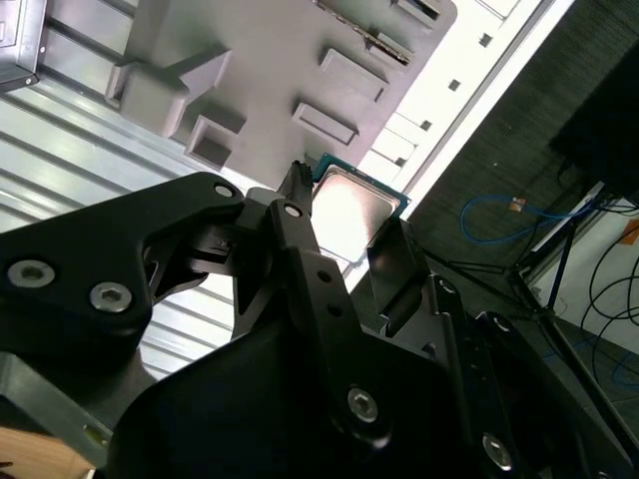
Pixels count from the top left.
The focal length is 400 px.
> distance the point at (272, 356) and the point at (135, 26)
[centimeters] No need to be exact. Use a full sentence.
Between the point at (272, 356) and the point at (135, 26), the distance is 33 centimeters.
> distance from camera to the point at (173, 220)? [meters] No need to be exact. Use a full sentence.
The depth of the point at (173, 220) is 0.09 meters.
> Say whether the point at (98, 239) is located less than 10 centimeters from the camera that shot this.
Yes.
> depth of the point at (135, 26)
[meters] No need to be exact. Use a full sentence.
The camera is separated from the point at (135, 26) by 0.31 meters.
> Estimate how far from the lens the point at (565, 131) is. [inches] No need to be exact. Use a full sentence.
The distance from the camera to the point at (565, 131) is 47 inches.
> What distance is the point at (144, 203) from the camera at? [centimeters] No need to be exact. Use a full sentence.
The point at (144, 203) has a depth from the camera of 9 centimeters.
